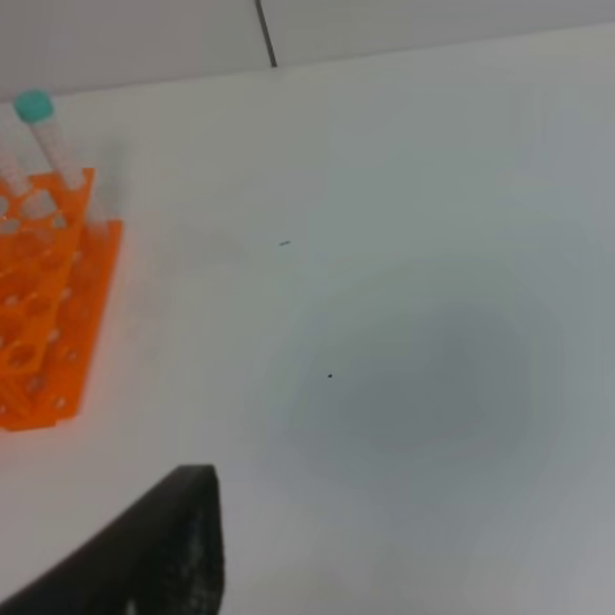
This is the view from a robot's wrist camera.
Input: How far do I shift left or right to line up with the test tube at pixel <34, 105>?
Output: left: 8.8 inches
Input: How far to go forward till I'm level with the test tube at pixel <34, 105>?
Output: 15.1 inches
